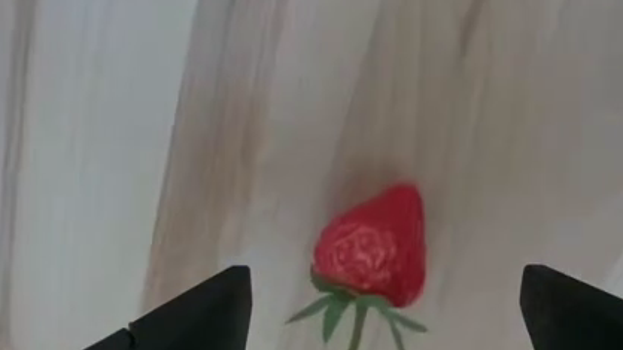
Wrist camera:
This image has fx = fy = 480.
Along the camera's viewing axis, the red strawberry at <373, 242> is 120 mm out.
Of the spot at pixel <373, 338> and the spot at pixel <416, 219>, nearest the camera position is the spot at pixel <416, 219>.
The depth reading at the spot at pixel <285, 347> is 158 mm.
